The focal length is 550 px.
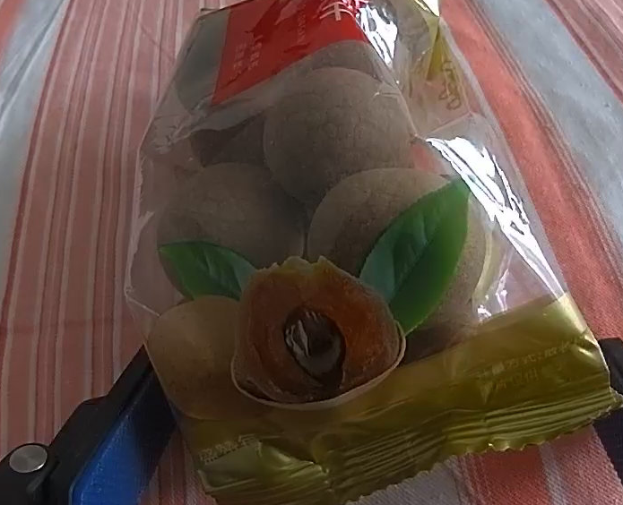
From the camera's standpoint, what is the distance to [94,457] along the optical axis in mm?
78

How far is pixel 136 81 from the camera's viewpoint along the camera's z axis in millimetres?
181

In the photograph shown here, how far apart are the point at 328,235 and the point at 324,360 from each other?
1.8cm

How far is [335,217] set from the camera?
82 mm

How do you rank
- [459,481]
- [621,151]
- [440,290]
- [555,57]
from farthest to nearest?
[555,57], [621,151], [459,481], [440,290]

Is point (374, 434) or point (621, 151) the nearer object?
point (374, 434)

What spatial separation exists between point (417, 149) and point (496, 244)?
0.020 m

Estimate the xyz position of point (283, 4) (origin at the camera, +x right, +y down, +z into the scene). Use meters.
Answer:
(-0.007, -0.050, 0.104)

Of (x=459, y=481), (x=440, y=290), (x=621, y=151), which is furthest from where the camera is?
(x=621, y=151)

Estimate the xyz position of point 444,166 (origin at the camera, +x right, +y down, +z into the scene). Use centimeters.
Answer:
(2.0, -1.3, 8.3)

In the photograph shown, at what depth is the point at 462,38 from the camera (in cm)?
17.3

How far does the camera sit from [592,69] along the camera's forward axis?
0.160 metres

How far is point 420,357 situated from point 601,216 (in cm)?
8.3

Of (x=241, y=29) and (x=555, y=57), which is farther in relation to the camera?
(x=555, y=57)

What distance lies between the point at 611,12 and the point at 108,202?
7.53 inches

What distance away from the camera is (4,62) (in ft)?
0.657

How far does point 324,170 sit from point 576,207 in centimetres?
8.6

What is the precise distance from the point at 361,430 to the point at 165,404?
4.2cm

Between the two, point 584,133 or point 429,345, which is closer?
point 429,345

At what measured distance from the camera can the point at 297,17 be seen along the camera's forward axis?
10.0cm

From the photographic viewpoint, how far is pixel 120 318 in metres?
0.136

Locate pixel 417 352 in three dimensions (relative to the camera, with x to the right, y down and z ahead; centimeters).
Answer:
(1.6, 1.5, 8.1)

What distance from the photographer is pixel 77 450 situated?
79 mm
